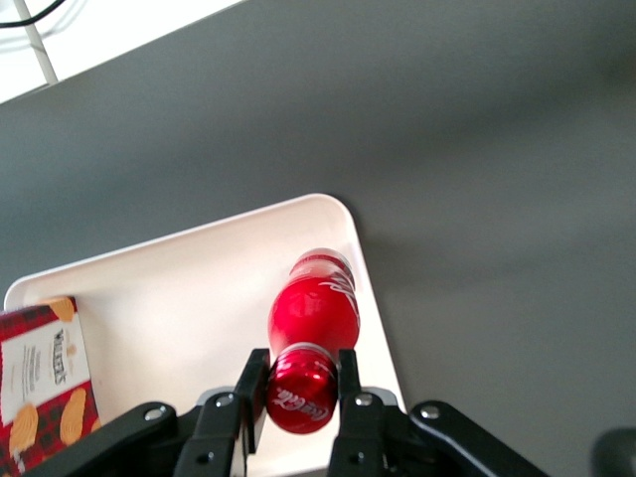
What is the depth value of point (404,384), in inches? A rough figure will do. About 15 in
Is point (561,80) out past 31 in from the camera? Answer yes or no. No
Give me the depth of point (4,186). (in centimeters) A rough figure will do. About 39 cm
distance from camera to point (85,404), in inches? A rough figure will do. About 15 in
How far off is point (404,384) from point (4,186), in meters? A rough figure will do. About 0.45 m
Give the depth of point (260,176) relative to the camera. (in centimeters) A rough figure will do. About 37 cm
